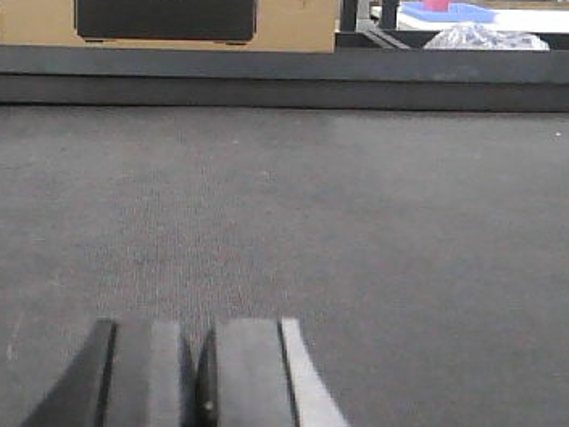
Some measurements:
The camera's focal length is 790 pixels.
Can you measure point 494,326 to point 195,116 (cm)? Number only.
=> 53.7
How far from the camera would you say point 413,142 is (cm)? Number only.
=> 91.7
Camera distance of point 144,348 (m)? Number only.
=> 0.104
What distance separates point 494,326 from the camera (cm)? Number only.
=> 53.1
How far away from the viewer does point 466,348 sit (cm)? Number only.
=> 50.2
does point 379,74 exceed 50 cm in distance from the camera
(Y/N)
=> Y
